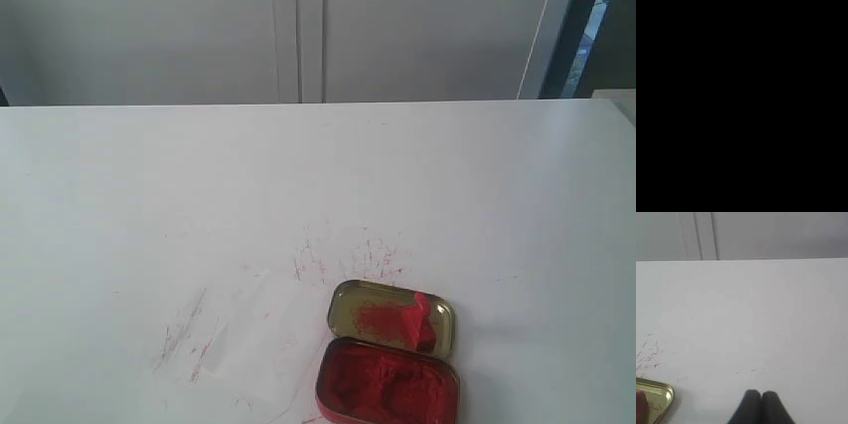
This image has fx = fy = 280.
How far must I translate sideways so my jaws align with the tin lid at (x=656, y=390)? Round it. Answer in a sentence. It's 13 cm left.
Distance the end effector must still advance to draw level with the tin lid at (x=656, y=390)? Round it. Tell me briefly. About 20 cm, forward only.
